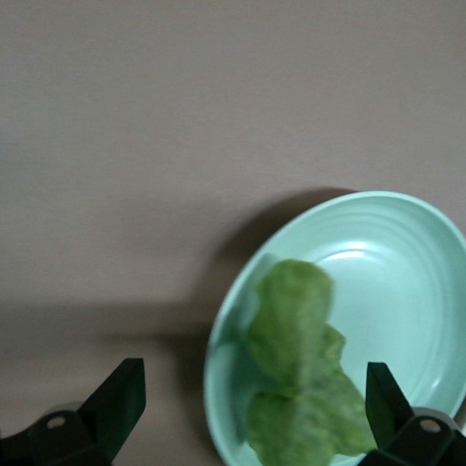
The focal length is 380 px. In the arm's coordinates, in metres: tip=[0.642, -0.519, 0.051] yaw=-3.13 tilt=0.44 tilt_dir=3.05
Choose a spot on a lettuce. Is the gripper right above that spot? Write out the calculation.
Lettuce: at (310, 421)
Where the gripper would land: (229, 346)
Offset right in the picture: about 0.024 m
Offset up in the picture: about -0.024 m
Picture right, in the arm's axes = (cos(yaw), sin(yaw)) = (cos(-3.13), sin(-3.13)) = (-1.000, -0.012)
Picture up, in the arm's axes = (-sin(yaw), cos(yaw)) = (0.012, -1.000)
Move = offset right * picture right + offset up * picture up = 0.024 * (-1.000, -0.012) + (-0.024) * (0.012, -1.000) = (-0.024, 0.024) m
Goal = tip + move = (0.642, -0.519) + (-0.024, 0.024) = (0.618, -0.495) m
Length of the move = sqrt((-0.024)^2 + 0.024^2) = 0.034 m
Lined up (within 0.02 m)? 0.034 >= 0.02, so no
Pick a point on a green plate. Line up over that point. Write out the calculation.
Green plate: at (400, 264)
Where the gripper would land: (229, 346)
Offset right in the picture: about 0.119 m
Offset up in the picture: about 0.032 m
Picture right, in the arm's axes = (cos(yaw), sin(yaw)) = (cos(-3.13), sin(-3.13)) = (-1.000, -0.012)
Picture up, in the arm's axes = (-sin(yaw), cos(yaw)) = (0.012, -1.000)
Move = offset right * picture right + offset up * picture up = 0.119 * (-1.000, -0.012) + 0.032 * (0.012, -1.000) = (-0.119, -0.033) m
Goal = tip + move = (0.642, -0.519) + (-0.119, -0.033) = (0.523, -0.552) m
Length of the move = sqrt((-0.119)^2 + (-0.033)^2) = 0.123 m
Already lined up (within 0.02 m)? 0.123 >= 0.02, so no
